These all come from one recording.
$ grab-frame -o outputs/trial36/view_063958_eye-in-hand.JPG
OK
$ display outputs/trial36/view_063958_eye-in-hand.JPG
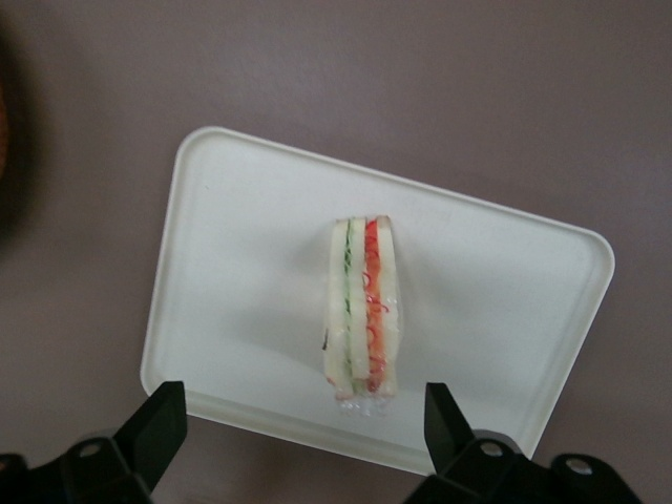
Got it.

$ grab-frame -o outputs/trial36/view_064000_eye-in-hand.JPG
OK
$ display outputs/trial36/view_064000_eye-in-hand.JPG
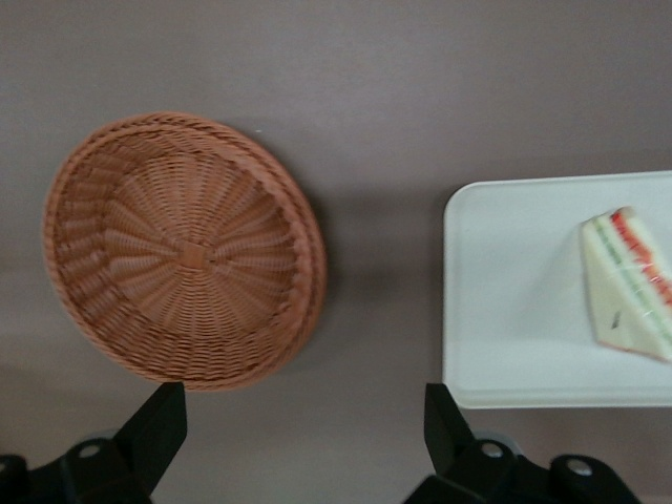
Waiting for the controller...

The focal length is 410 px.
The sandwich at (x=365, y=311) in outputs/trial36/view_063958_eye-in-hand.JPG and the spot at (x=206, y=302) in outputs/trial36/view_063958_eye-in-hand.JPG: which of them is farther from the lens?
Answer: spot at (x=206, y=302) in outputs/trial36/view_063958_eye-in-hand.JPG
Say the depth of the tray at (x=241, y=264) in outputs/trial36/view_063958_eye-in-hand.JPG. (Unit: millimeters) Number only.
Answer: 362
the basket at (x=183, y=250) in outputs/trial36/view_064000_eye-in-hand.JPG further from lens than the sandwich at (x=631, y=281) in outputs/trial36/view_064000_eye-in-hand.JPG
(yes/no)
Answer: Yes.
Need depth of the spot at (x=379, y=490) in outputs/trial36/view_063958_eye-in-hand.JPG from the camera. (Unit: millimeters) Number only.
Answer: 408
